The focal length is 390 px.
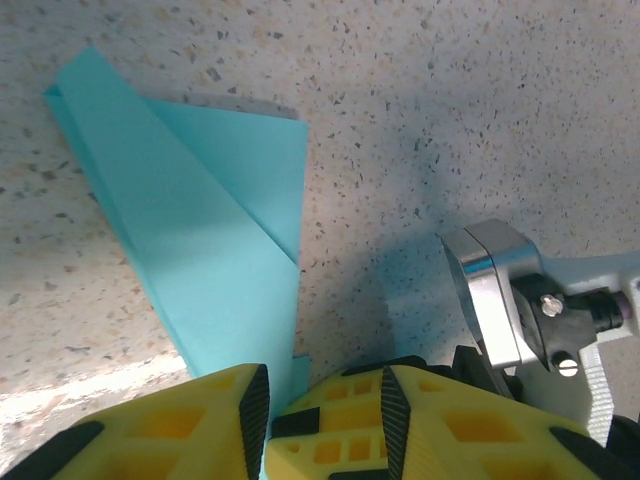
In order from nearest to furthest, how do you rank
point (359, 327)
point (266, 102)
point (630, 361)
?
point (266, 102), point (359, 327), point (630, 361)

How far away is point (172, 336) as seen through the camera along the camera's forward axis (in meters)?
0.14

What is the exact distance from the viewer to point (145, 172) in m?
0.12

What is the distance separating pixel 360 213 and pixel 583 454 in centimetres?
12.7

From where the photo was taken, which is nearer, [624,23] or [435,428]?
[435,428]

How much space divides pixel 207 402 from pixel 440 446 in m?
0.04

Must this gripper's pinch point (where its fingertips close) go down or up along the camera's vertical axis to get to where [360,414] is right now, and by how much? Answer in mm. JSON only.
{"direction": "down", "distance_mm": 34}

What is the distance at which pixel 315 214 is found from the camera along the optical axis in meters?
0.16

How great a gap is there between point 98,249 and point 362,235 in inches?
4.12

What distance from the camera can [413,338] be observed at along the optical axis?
21.0 cm

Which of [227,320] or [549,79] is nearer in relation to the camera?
[227,320]

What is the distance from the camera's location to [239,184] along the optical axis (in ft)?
0.46

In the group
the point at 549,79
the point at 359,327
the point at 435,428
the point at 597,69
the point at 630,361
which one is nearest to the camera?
the point at 435,428

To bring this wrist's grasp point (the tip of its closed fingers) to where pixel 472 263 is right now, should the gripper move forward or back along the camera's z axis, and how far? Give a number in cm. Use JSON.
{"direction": "forward", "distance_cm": 3.3}

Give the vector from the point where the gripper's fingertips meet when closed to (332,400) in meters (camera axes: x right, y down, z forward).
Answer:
(0.004, 0.033, 0.070)

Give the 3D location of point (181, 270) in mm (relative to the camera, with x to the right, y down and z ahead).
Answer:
(-48, 11, 135)

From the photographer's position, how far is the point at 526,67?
21.7 cm

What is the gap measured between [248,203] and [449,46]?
12.4cm

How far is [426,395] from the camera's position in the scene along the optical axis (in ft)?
0.24

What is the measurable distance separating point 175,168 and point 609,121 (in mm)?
307

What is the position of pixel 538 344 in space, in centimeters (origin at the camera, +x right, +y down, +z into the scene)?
(6.7, 3.2, 11.8)

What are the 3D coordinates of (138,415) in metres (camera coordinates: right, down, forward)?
(-0.031, 0.030, 0.066)

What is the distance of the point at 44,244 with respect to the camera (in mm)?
113

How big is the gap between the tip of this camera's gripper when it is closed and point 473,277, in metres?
0.06

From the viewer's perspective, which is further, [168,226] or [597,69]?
[597,69]

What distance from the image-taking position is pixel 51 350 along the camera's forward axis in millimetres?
119
